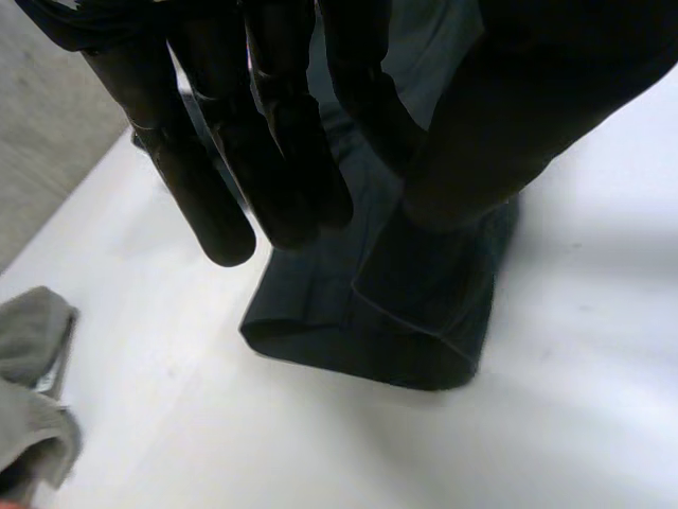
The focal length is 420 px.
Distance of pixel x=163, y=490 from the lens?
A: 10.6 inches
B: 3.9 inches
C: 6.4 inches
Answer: A
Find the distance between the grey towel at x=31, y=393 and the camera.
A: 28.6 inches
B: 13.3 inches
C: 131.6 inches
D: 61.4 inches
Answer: B
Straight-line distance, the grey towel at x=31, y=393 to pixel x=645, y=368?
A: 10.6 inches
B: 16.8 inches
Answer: B
